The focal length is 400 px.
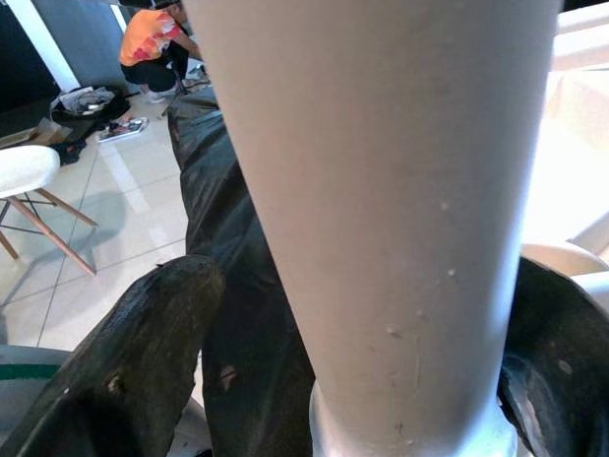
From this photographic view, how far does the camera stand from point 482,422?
0.07 m

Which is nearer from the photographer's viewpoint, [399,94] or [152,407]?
[399,94]

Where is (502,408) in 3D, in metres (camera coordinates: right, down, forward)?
(0.038, 0.035, 0.077)

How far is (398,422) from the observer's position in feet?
0.23

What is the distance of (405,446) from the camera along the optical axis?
7.5cm

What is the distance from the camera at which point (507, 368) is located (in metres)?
0.07

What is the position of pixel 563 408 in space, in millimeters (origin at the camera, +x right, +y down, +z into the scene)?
(40, 28, 62)

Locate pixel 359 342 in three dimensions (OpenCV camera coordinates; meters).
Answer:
(0.008, 0.017, 0.061)

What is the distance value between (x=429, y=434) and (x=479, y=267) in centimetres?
3.7

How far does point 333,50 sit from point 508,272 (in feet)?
0.13

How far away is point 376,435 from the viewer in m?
0.07

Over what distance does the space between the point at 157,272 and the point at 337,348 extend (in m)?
0.04

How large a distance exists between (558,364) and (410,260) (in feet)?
0.11

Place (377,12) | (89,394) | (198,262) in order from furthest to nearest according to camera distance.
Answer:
(198,262) > (89,394) > (377,12)

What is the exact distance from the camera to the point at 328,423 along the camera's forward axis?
0.09 meters

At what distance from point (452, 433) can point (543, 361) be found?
0.068ft

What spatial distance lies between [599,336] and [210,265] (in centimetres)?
7.4

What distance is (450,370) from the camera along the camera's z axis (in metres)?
0.06

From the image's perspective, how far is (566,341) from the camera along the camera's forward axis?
6.3 cm

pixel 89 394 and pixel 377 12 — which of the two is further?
pixel 89 394

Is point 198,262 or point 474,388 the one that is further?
point 198,262

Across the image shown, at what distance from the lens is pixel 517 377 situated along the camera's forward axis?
7.0cm

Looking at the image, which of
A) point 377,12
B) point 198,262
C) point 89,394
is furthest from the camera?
point 198,262
